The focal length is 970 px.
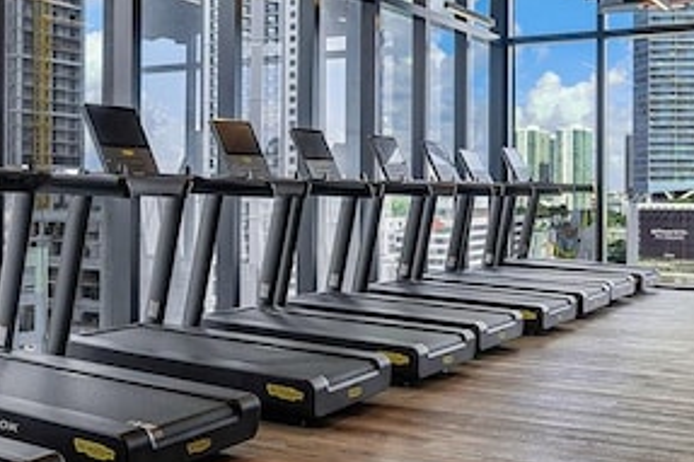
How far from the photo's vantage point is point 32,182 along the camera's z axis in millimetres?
4286

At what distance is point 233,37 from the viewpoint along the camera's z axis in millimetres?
7716

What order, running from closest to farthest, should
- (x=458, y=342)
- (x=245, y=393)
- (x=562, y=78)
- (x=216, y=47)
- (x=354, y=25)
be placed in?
(x=245, y=393) → (x=458, y=342) → (x=216, y=47) → (x=354, y=25) → (x=562, y=78)

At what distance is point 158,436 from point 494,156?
1002cm

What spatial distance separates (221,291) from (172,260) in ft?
6.36

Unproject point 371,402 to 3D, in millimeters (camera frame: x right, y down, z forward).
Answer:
(131, 975, 5557)

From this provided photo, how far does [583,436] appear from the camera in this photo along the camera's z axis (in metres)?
4.90

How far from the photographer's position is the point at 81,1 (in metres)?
6.60

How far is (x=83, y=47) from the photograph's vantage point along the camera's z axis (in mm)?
6565

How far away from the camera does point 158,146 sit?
24.4 ft

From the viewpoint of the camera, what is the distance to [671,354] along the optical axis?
738 cm

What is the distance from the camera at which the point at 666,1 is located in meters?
10.6

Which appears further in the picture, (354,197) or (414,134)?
(414,134)

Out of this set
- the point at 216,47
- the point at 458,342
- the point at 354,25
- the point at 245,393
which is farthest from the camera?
the point at 354,25

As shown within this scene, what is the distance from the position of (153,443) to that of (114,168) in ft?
6.57

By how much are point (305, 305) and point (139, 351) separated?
84.9 inches

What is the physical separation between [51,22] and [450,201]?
21.1ft

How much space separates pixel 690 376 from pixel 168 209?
141 inches

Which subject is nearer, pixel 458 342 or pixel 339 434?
pixel 339 434

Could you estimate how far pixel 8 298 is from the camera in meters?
5.07

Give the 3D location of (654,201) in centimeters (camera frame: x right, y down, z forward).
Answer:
(386, -37, 1246)

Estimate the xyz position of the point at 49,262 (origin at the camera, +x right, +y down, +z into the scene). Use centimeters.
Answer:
(-200, 21, 637)
